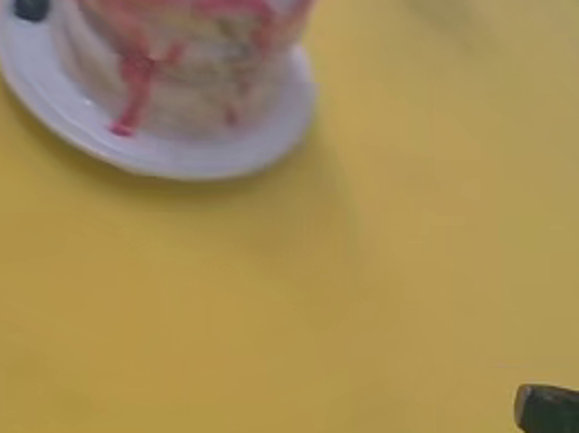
**How far are the spot at (437, 12) and the spot at (184, 110) from each other in inches? Answer in a sentence.**
The spot at (184, 110) lies at a distance from the spot at (437, 12) of about 7.0 inches.

**What's the depth of the spot at (184, 110) in this frame in inches? Answer in a sentence.**
The range from the camera to the spot at (184, 110) is 11.3 inches.

**Quick one: the spot at (119, 193) or the spot at (506, 18), which is farther out from the camera? Answer in a sentence.**
Of the spot at (506, 18) and the spot at (119, 193), the more remote from the camera is the spot at (506, 18).

